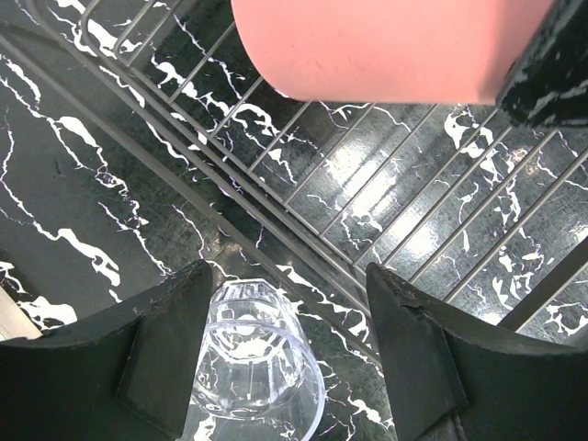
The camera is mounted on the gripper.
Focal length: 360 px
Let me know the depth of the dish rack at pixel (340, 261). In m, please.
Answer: 0.258
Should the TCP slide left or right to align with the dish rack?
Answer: right
